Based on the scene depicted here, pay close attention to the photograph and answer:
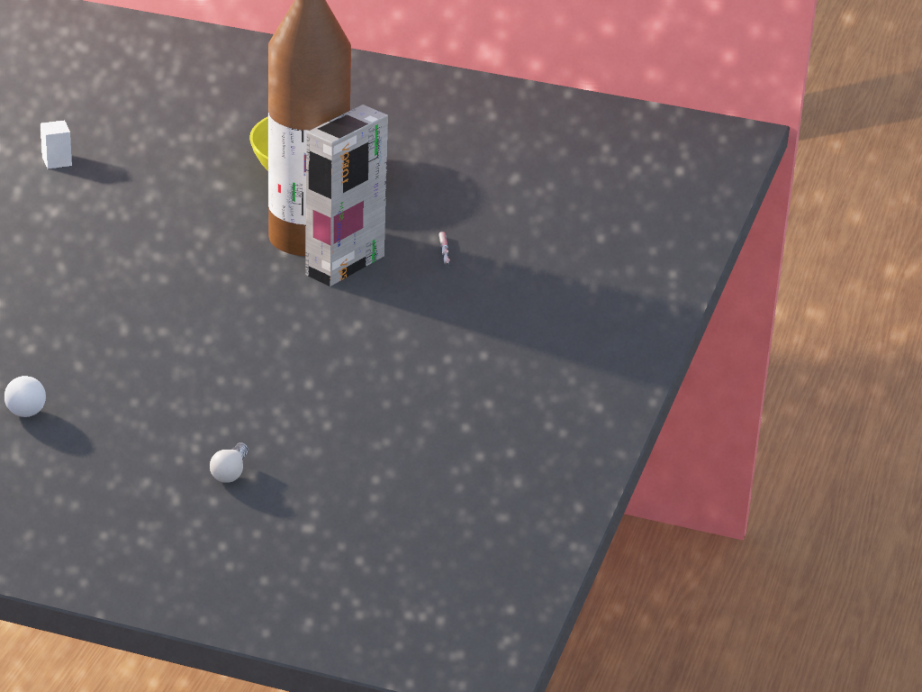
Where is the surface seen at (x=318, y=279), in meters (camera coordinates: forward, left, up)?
(2.536, 0.154, 0.071)

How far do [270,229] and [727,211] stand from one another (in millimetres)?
529

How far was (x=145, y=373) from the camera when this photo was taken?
2.373 meters

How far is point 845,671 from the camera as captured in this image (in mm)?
3008

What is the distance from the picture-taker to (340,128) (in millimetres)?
2463

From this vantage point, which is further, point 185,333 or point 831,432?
point 831,432

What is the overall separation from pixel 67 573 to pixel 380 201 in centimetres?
63.0

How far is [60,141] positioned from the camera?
8.898 feet

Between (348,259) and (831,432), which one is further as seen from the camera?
(831,432)

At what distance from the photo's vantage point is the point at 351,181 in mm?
2487

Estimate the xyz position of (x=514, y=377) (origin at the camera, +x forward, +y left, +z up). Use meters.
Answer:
(2.394, -0.055, -0.033)

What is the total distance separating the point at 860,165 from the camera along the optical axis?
4.178 meters

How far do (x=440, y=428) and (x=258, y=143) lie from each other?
1.834 ft

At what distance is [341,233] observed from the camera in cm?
250.8

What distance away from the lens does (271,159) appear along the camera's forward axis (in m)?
2.545

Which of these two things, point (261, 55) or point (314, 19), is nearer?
point (314, 19)

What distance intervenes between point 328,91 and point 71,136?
1.480ft
